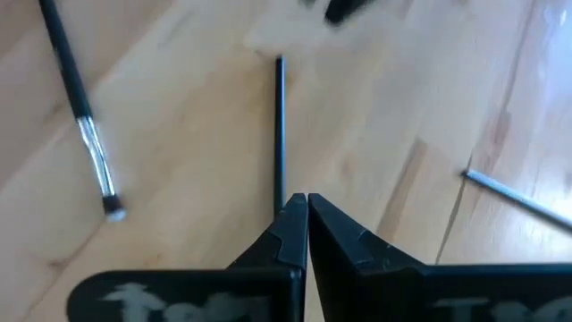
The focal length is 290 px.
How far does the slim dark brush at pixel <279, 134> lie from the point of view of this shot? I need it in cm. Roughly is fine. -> About 18cm from the camera.
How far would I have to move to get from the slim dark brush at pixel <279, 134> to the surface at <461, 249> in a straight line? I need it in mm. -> It's about 139mm.
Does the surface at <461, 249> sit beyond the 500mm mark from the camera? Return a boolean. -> false
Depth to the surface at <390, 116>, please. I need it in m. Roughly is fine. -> 0.20m.
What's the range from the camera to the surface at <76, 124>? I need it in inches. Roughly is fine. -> Close to 6in.
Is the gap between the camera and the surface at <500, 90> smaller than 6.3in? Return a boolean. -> false
